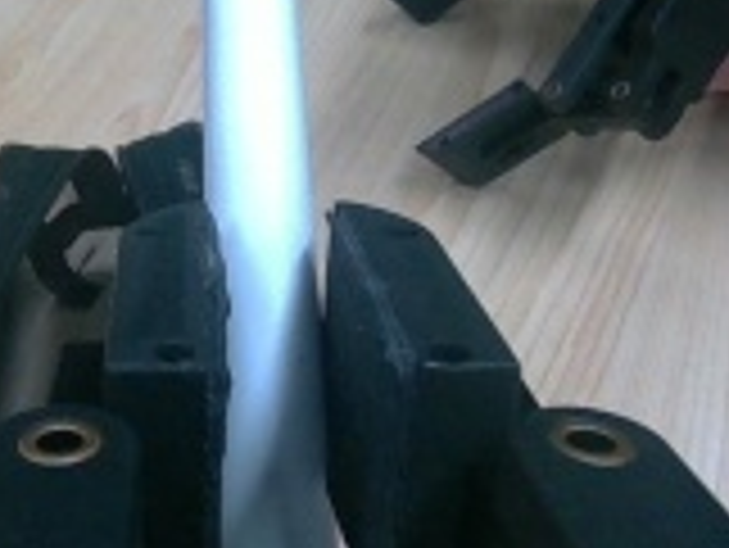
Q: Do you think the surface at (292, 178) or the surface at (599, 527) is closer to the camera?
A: surface at (599, 527)
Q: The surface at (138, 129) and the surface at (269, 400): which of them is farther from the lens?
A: surface at (138, 129)
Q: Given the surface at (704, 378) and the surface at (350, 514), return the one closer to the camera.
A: surface at (350, 514)
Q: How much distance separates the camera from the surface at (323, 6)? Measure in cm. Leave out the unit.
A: 38.3
